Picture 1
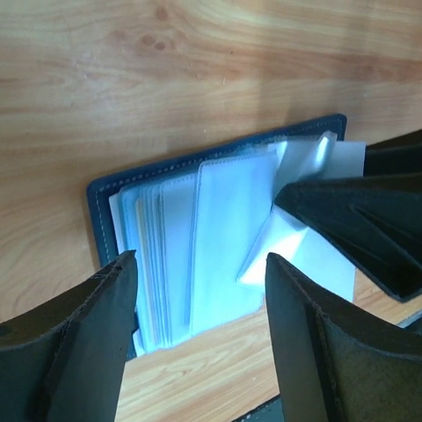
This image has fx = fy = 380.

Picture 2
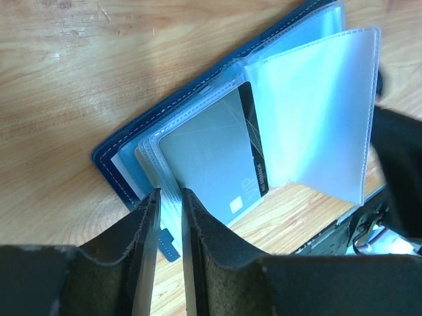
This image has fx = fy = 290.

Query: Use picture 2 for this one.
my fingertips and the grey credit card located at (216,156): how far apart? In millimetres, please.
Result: 31 mm
